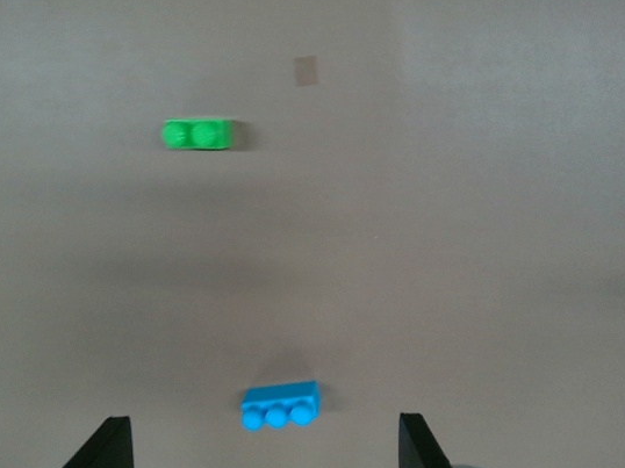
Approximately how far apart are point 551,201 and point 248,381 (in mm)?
426

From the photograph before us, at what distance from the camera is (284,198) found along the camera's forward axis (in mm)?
528

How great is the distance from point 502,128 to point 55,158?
523 mm

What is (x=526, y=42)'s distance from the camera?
0.466m

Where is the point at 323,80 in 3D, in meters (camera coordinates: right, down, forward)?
(0.011, -0.166, 0.494)

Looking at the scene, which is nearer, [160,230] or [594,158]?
[594,158]

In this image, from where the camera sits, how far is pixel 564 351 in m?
0.534

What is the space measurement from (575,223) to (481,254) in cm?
10.3

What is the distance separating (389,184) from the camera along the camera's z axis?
0.512 metres

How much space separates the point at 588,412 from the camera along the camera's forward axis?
54.9cm

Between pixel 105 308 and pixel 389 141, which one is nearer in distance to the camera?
pixel 389 141

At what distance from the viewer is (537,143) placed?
486 millimetres

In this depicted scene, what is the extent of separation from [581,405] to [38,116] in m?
0.748

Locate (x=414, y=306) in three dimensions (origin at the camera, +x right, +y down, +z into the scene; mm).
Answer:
(121, 87, 541)

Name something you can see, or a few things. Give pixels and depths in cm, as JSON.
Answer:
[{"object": "blue three-stud brick", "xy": [281, 405], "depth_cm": 54.9}]

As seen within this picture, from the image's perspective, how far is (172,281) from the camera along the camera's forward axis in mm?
567

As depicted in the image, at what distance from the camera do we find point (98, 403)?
624mm

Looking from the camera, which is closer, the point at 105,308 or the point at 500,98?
the point at 500,98
